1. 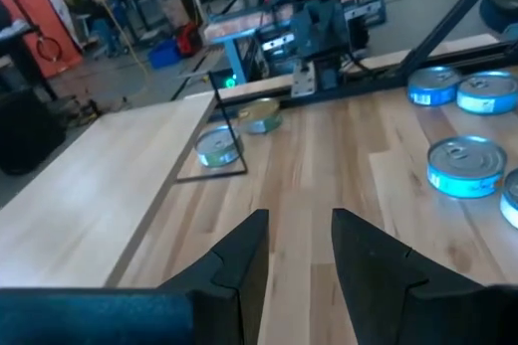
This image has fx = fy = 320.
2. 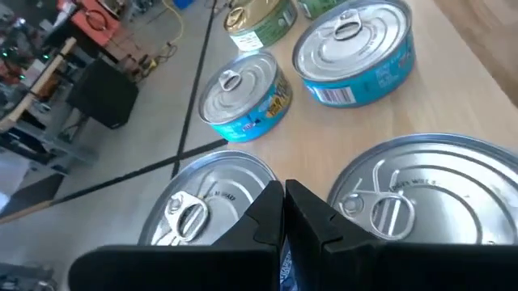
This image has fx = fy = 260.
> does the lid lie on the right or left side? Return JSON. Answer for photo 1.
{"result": "right"}
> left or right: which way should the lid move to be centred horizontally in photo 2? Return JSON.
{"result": "left"}
